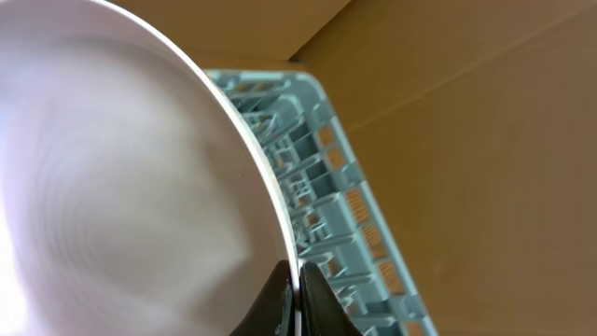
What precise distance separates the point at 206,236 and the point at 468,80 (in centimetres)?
43.8

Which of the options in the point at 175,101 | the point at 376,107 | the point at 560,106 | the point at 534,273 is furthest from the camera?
the point at 376,107

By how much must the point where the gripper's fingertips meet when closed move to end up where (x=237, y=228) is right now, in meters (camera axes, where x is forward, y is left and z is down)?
(0.016, 0.021, -0.012)

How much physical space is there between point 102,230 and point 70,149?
0.035 meters

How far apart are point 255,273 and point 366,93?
1.555 ft

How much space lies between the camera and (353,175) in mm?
419

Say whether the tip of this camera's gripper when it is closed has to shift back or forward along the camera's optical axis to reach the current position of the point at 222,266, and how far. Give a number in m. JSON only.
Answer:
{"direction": "forward", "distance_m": 0.021}

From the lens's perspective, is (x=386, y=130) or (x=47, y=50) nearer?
(x=47, y=50)

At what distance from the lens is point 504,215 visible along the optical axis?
0.424 meters

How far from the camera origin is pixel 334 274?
1.434ft

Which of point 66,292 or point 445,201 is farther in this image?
point 445,201

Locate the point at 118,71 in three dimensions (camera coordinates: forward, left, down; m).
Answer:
(0.108, 0.064, -0.034)

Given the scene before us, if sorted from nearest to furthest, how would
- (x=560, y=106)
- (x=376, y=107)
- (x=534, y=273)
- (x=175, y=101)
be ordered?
(x=175, y=101) → (x=560, y=106) → (x=534, y=273) → (x=376, y=107)

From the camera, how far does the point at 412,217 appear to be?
20.31 inches

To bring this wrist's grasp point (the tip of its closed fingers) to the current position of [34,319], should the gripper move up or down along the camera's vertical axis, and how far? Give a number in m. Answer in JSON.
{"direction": "down", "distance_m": 0.033}

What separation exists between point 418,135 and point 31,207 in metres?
0.476

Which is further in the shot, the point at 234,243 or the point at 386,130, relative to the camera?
the point at 386,130

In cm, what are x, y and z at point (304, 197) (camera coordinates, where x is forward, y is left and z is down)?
(44.0, -1.3, 4.4)

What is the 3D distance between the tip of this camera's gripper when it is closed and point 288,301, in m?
0.022

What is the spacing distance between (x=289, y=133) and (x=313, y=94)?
66 mm

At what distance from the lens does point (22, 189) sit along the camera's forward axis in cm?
12.8

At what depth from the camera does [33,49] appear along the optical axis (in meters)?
0.110

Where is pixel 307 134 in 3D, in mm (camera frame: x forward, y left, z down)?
(441, -17, -47)

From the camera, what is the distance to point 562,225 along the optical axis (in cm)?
38.4

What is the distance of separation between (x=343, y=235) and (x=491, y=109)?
0.266 m

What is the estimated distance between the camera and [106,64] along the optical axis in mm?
108

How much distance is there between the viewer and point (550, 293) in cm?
40.7
